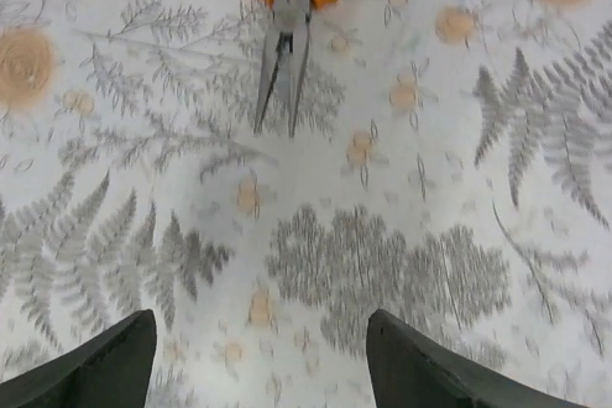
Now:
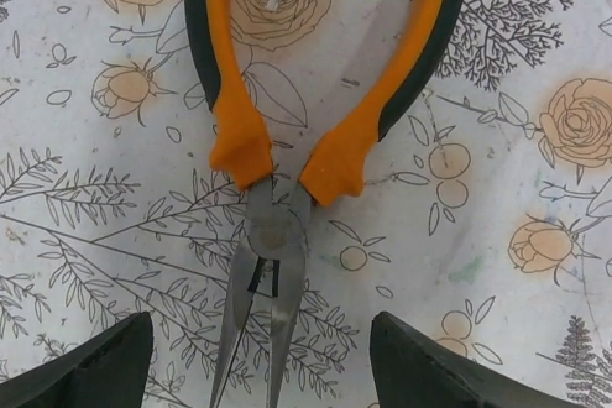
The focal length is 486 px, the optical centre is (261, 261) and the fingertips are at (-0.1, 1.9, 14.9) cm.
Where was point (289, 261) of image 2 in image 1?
[298, 33]
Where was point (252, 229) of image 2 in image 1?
[276, 17]
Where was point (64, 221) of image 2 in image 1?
[162, 39]
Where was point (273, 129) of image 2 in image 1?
out of view
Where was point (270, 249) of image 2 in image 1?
[286, 26]
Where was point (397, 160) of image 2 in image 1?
out of view
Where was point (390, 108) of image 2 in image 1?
out of view
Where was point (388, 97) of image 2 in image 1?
out of view
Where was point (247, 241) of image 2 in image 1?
[273, 25]
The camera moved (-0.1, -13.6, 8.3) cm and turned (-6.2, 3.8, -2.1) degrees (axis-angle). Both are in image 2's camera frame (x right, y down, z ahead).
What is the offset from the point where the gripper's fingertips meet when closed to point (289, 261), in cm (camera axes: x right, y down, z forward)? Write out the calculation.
In image 1: (298, 33)
Lens distortion: small
Corrected for the turn = (298, 33) rotated by (6.2, -3.8, 2.1) degrees = (277, -33)
Parallax in y = -33 - 261 = -294 px
Pixels from centre = -33 - 261 = -294 px
Depth = (focal length × move down - pixels from centre × move ahead) / parallax = (486 × (-13.6) - (-294) × 8.3) / (-294) = (-6609.6 - (-2440.2)) / (-294) = -4169.4 / (-294) = 14.2 cm
Right of the camera = (x - centre x) × depth / focal length = (289 - 261) × 14.2 / 486 = 0.8 cm
Down from the camera = (y - centre y) × depth / focal length = (261 - 261) × 14.2 / 486 = 0.0 cm
From the fingertips = (right, down, depth) - fingertips = (0.8, 0.0, 14.2) - (-0.1, 1.9, 14.9) = (0.9, -1.9, -0.7) cm
Would closing now pinch that exact spot? maybe
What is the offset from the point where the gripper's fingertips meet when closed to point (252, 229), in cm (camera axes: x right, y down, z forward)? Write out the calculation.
In image 1: (276, 17)
Lens distortion: small
Corrected for the turn = (276, 17) rotated by (6.2, -3.8, 2.1) degrees = (254, -53)
Parallax in y = -53 - 229 = -282 px
Pixels from centre = -53 - 261 = -314 px
Depth = (focal length × move down - pixels from centre × move ahead) / parallax = (486 × (-13.6) - (-314) × 8.3) / (-282) = (-6609.6 - (-2606.2)) / (-282) = -4003.4 / (-282) = 14.2 cm
Right of the camera = (x - centre x) × depth / focal length = (252 - 261) × 14.2 / 486 = -0.3 cm
Down from the camera = (y - centre y) × depth / focal length = (229 - 261) × 14.2 / 486 = -0.9 cm
From the fingertips = (right, down, depth) - fingertips = (-0.3, -0.9, 14.2) - (-0.1, 1.9, 14.9) = (-0.2, -2.8, -0.7) cm
Would closing now pinch that exact spot? no
